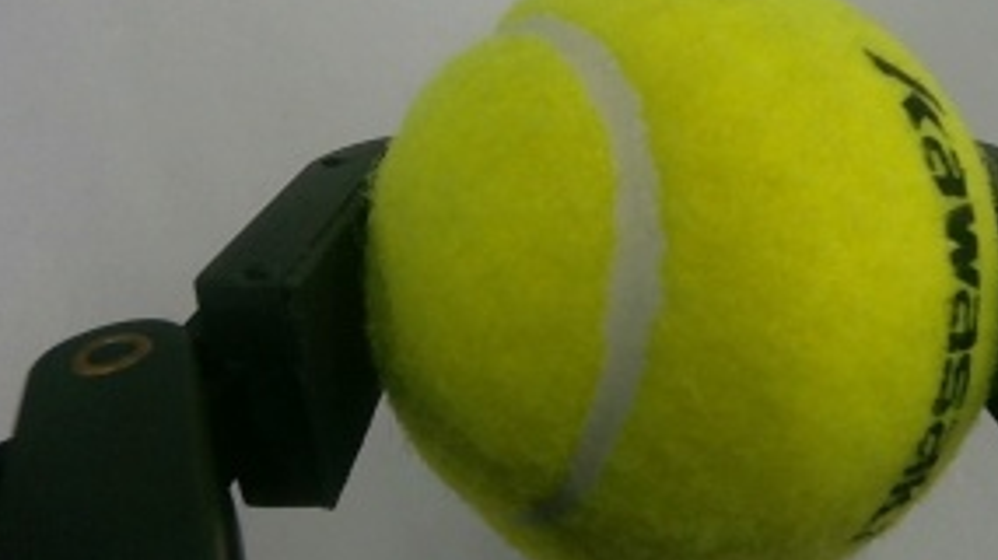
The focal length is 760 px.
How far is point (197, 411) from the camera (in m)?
0.063
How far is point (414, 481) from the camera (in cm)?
16.7
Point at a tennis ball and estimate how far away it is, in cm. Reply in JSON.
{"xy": [684, 243], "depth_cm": 6.4}
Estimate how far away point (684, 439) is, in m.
0.066
